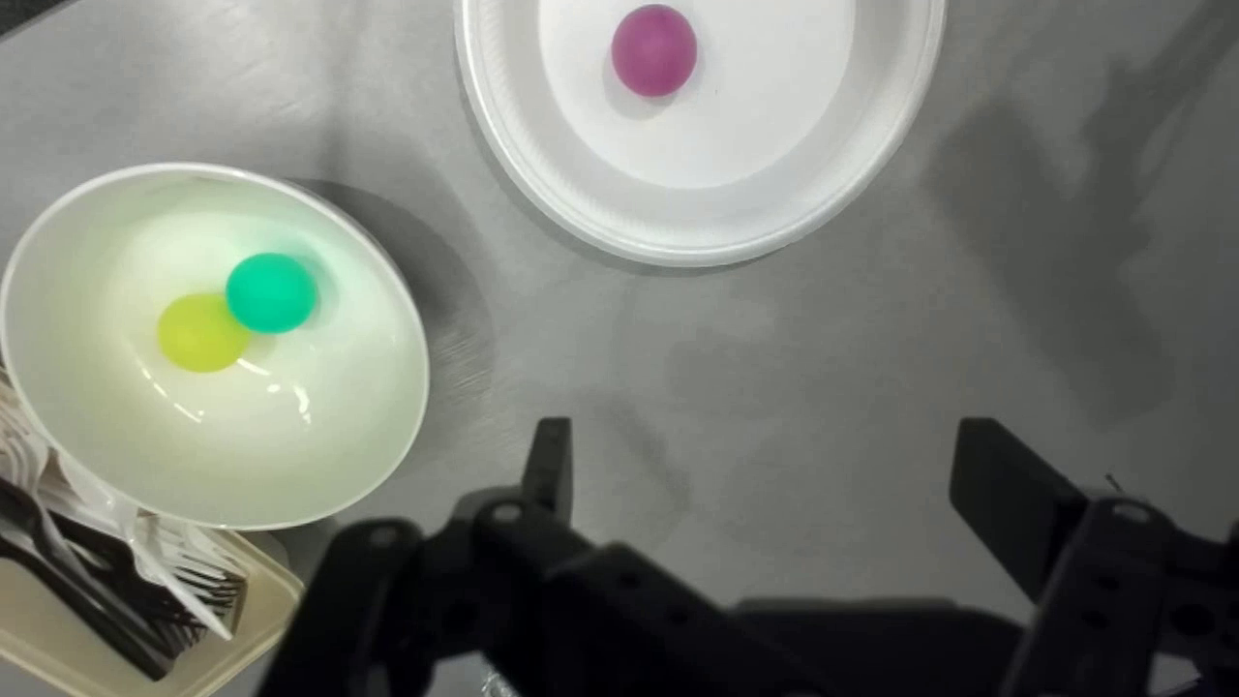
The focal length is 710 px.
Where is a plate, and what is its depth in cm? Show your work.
Position in the image: (698, 228)
Edge pixels: (483, 134), (905, 134)
Size in the image = 905 - 483 = 422 px
True size ≈ 20.2 cm
Depth = focal length × true size / size in the image = 710 × 20.2 / 422 = 34.0 cm
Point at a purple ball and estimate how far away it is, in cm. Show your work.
Position in the image: (653, 51)
Edge pixels: (611, 52), (697, 52)
Size in the image = 697 - 611 = 86 px
True size ≈ 3.8 cm
Depth = focal length × true size / size in the image = 710 × 3.8 / 86 = 31.4 cm
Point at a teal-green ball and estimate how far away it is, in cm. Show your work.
Position in the image: (271, 291)
Edge pixels: (272, 253), (272, 333)
Size in the image = 333 - 253 = 80 px
True size ≈ 3.8 cm
Depth = focal length × true size / size in the image = 710 × 3.8 / 80 = 33.7 cm
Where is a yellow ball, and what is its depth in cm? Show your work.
Position in the image: (200, 334)
Edge pixels: (173, 303), (226, 367)
Size in the image = √((226 - 173)² + (367 - 303)²) = 83 px
True size ≈ 3.8 cm
Depth = focal length × true size / size in the image = 710 × 3.8 / 83 = 32.5 cm
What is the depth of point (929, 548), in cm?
49.3
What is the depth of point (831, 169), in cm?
35.8
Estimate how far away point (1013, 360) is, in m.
0.439
